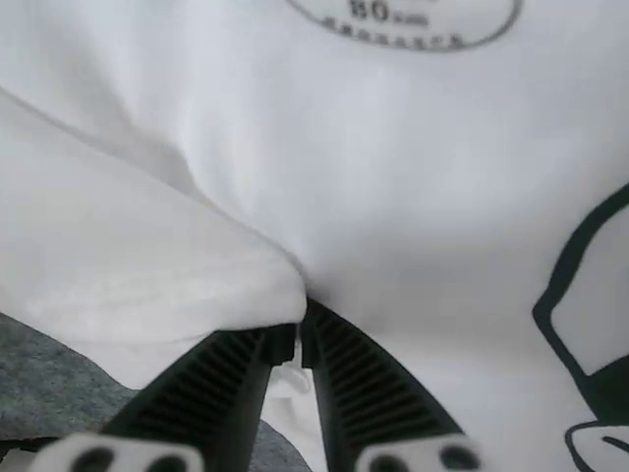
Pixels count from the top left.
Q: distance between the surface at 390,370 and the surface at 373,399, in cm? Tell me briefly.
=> The distance of the surface at 390,370 from the surface at 373,399 is about 1 cm.
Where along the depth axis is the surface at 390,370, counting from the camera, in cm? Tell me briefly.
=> In camera coordinates, the surface at 390,370 has a depth of 10 cm.
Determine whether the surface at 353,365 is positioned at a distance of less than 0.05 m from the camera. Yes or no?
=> No
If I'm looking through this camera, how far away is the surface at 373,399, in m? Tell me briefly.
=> From the viewpoint of this photo, the surface at 373,399 is 0.09 m away.
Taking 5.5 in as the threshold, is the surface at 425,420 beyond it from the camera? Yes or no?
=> No
